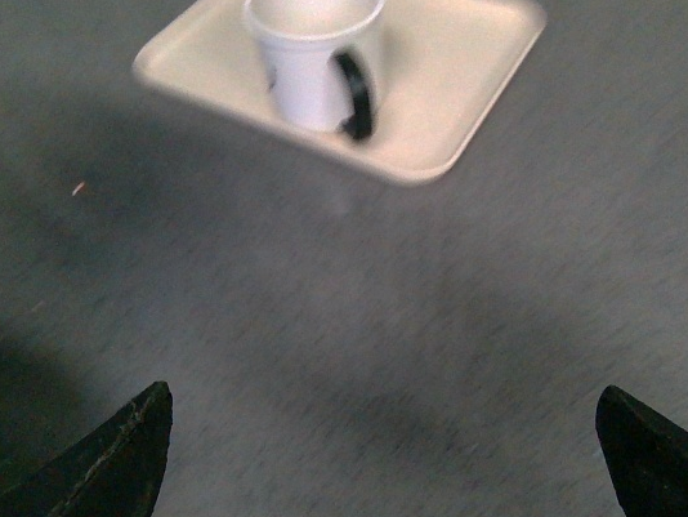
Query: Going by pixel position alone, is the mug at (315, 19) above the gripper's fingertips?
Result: yes
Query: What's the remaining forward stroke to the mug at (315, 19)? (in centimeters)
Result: 34.0 centimeters
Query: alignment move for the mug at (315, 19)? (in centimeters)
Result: left 3.0 centimeters and up 5.1 centimeters
